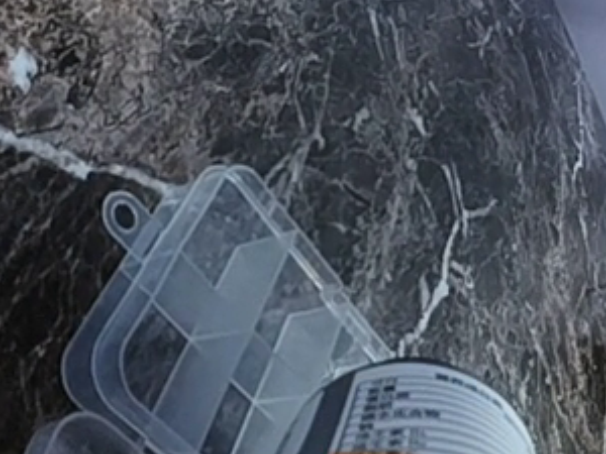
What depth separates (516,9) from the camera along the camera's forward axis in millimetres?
466

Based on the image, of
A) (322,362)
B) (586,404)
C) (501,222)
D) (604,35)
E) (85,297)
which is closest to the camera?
(85,297)

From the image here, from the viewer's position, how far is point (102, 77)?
0.153m

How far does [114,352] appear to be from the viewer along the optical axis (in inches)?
5.54

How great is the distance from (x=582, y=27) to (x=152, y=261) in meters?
0.641

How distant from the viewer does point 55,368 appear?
12.8 cm

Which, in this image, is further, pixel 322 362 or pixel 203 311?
pixel 322 362

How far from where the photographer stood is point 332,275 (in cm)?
20.9

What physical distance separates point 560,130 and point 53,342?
433 mm

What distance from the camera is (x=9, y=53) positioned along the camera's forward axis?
0.438ft

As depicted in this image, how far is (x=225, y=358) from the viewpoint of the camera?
165 mm

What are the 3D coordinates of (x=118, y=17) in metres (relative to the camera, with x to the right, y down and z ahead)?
(-0.046, -0.050, 0.161)

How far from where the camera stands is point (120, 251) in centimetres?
14.8

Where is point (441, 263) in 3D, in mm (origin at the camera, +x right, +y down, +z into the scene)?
(54, 15, 270)

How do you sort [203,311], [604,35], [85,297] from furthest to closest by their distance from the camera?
[604,35] → [203,311] → [85,297]

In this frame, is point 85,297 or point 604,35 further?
point 604,35

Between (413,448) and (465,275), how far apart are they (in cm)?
20.0

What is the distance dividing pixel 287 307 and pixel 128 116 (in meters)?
0.068

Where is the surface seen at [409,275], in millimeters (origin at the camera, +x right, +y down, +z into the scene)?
(38, 18, 247)

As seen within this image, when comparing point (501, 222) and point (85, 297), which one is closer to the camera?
point (85, 297)

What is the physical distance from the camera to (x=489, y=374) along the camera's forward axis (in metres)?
0.283

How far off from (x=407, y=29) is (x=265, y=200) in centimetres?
14.6

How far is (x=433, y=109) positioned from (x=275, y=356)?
0.160 meters
